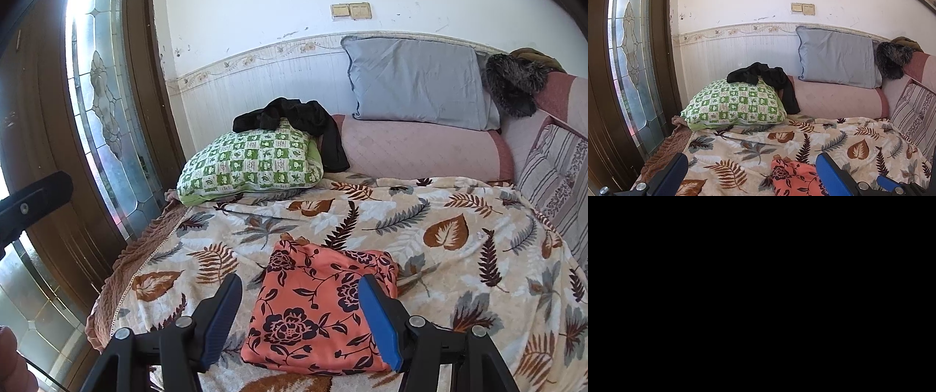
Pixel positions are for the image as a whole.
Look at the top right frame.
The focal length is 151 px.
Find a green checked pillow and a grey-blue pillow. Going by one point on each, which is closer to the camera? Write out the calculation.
Green checked pillow: pixel (734, 105), depth ≈ 71.7 cm
Grey-blue pillow: pixel (837, 56), depth ≈ 81.5 cm
Depths: 71.7 < 81.5
Closer: green checked pillow
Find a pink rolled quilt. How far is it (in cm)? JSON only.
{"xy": [837, 98], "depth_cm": 79.1}
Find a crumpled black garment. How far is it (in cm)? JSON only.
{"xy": [763, 79], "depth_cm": 86.0}
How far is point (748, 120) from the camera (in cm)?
73.5
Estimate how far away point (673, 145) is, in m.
0.65
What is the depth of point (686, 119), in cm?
70.6
